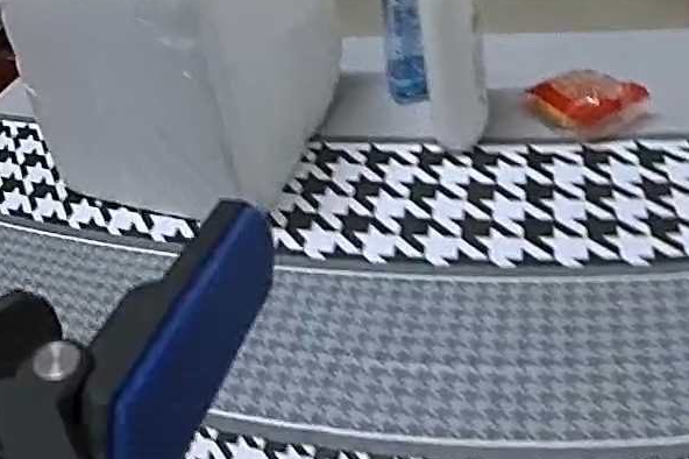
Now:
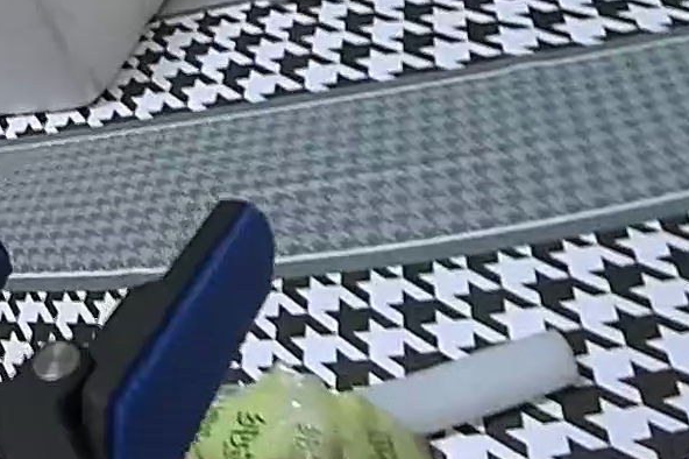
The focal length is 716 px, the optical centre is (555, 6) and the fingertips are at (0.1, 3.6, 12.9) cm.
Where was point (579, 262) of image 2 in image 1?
out of view
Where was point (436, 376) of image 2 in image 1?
out of view
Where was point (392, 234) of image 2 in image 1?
[589, 432]
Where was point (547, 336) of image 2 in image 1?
out of view
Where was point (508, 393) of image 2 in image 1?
out of view
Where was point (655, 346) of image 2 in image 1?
out of view
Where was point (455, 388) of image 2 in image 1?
out of view
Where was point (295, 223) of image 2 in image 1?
[490, 406]
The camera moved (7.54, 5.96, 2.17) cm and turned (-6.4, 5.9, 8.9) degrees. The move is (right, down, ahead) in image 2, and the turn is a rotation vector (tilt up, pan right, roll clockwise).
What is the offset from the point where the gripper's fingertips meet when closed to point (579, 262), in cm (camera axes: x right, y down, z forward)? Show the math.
Match in image 1: out of view, so can't triangulate
Depth by eye ≈ 24.5 cm
Right of the camera ≈ 0.8 cm
Down from the camera ≈ 9.2 cm
From the fingertips = (right, down, depth) - fingertips = (0.8, 9.2, 24.5) - (0.1, 3.6, 12.9) = (0.7, 5.6, 11.6) cm
Between the fingers? no
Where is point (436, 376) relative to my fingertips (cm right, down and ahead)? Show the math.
Match in image 1: out of view, so can't triangulate
Depth by eye ≈ 19.7 cm
Right of the camera ≈ -3.7 cm
Down from the camera ≈ 11.4 cm
From the fingertips = (right, down, depth) - fingertips = (-3.7, 11.4, 19.7) - (0.1, 3.6, 12.9) = (-3.8, 7.8, 6.8) cm
Between the fingers? no
